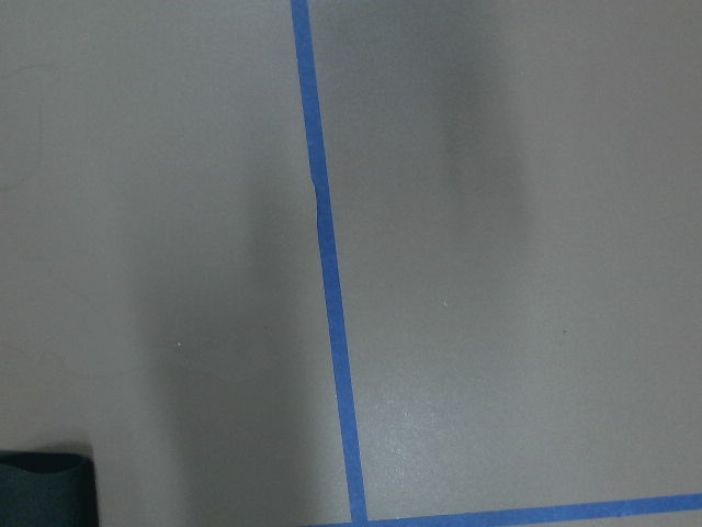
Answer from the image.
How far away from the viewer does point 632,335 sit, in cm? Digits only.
29.8

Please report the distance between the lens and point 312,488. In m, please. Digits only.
0.315

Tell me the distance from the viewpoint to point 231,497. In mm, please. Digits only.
319

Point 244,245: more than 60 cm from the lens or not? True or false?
False

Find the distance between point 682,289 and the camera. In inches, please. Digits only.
11.6

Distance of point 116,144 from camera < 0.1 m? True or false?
False

